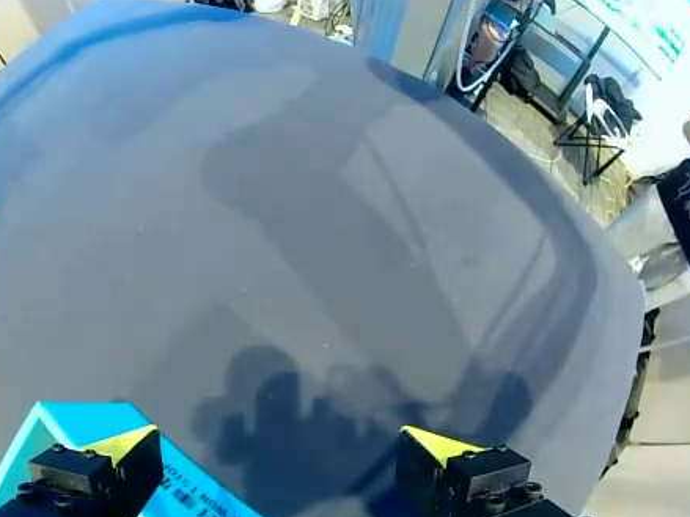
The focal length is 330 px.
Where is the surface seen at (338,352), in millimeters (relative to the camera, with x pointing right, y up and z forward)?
(-5, -92, 318)

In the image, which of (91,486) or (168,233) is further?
(168,233)

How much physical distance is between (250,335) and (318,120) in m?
0.303

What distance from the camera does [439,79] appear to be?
2.925 ft

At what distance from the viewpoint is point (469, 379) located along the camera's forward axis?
1.088ft

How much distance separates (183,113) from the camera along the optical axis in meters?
0.410

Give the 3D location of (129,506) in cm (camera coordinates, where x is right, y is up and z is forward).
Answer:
(-5.9, -7.0, 5.9)

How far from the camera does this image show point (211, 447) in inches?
10.16

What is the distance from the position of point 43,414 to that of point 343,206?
353 mm

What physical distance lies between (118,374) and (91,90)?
516 mm

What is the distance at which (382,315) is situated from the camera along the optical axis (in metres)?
0.341

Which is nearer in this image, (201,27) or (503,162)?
(503,162)

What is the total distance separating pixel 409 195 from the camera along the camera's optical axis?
0.408 meters

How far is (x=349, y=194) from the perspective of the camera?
392 mm

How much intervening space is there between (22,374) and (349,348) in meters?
0.391

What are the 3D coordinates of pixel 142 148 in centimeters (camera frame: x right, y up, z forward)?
(-26.6, 16.2, 37.7)

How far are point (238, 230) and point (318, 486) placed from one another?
0.921ft

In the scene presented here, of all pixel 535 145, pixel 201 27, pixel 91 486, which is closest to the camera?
pixel 91 486

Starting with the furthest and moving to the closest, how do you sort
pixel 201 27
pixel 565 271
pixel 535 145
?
pixel 535 145, pixel 201 27, pixel 565 271

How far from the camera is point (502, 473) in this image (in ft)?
0.207

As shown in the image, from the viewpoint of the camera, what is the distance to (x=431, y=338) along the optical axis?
34.1 centimetres

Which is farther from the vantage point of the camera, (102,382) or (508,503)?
(102,382)

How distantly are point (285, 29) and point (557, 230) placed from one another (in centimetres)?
59.5
